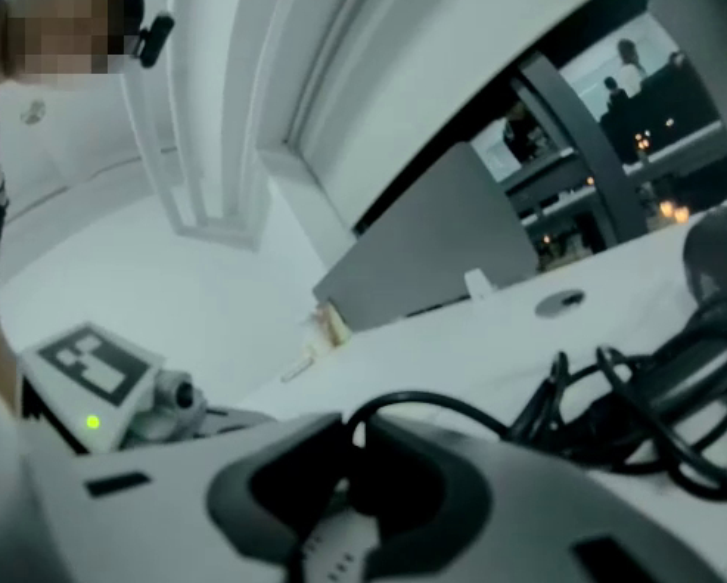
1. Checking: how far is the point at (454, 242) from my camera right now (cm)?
Close to 39.8 cm.
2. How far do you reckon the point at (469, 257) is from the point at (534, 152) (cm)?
Just about 45.4 cm.
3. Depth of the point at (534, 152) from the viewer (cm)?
The camera is 49.2 cm from the point at (534, 152).
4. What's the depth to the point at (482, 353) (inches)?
9.5 in.
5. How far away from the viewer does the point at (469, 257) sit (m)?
It's roughly 0.389 m from the lens.
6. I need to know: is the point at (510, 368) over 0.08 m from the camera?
yes
